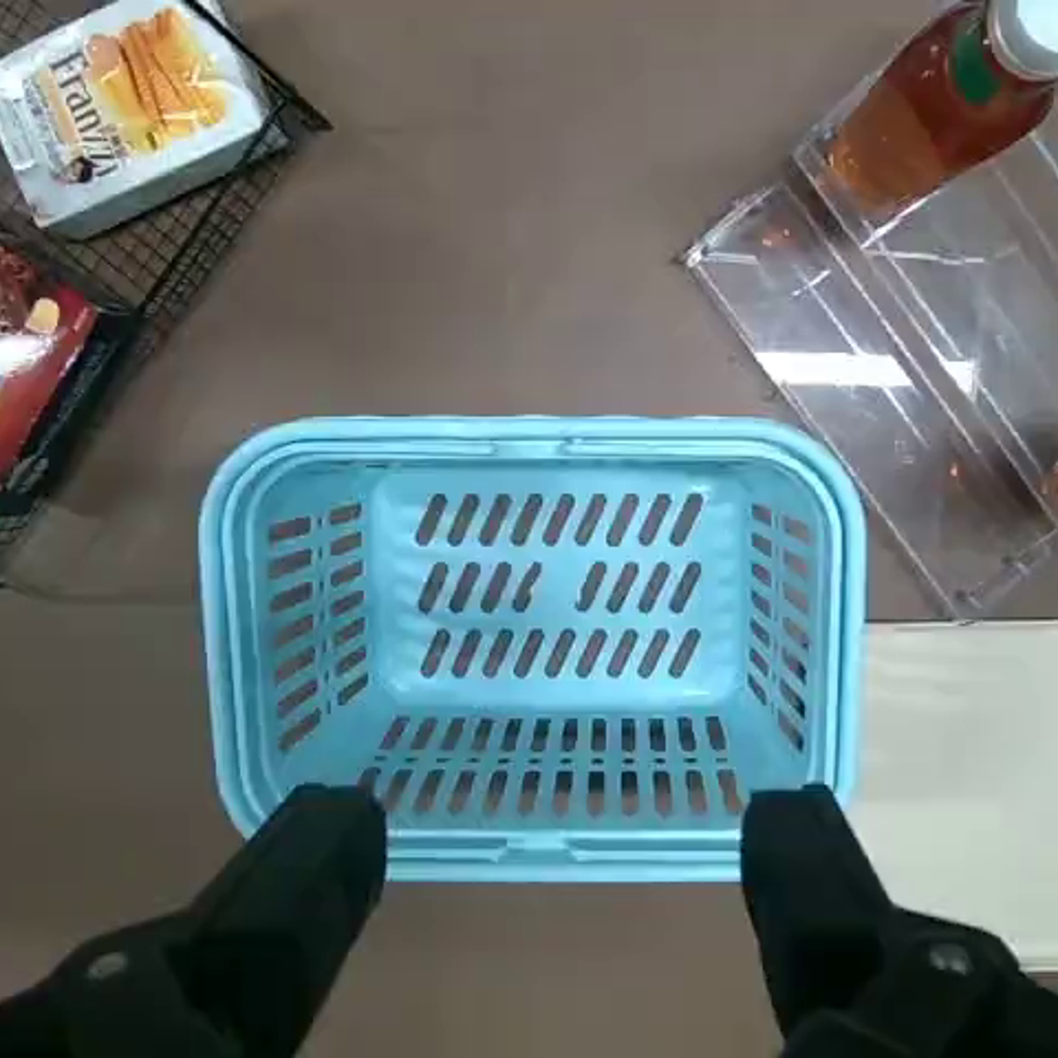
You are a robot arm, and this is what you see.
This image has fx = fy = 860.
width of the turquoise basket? 318 millimeters
